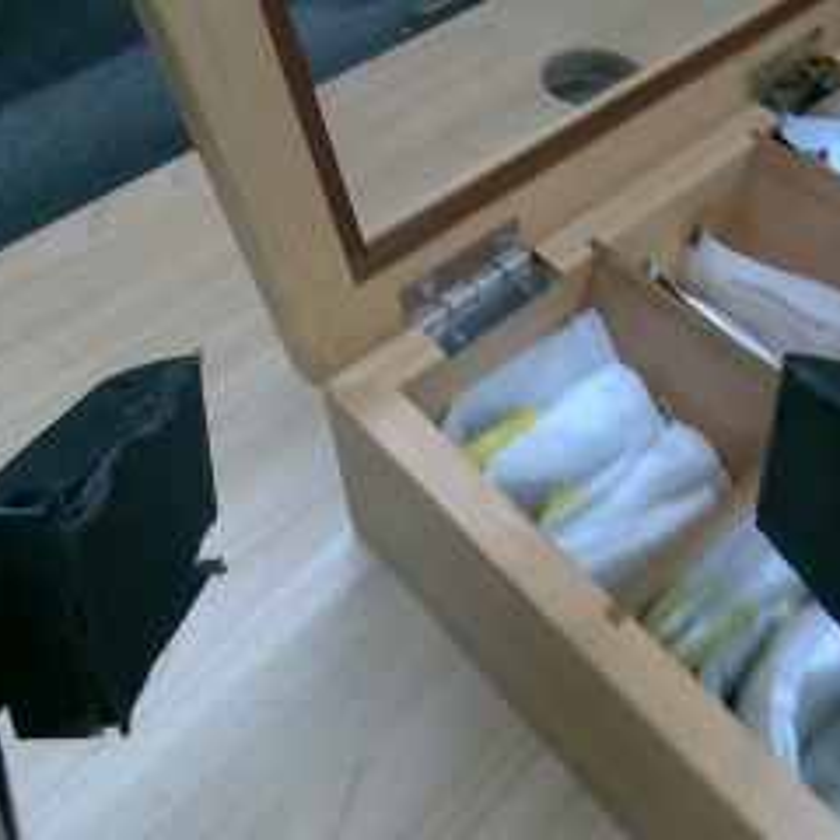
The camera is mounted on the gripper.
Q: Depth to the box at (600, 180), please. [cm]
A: The box at (600, 180) sits about 20.5 centimetres away.
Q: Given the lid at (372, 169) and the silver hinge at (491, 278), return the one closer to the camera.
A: The closer one is the silver hinge.
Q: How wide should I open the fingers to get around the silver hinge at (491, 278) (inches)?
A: Looks like 0.7 inches.
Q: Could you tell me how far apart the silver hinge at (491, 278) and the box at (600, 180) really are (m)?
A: roughly 0.045 metres
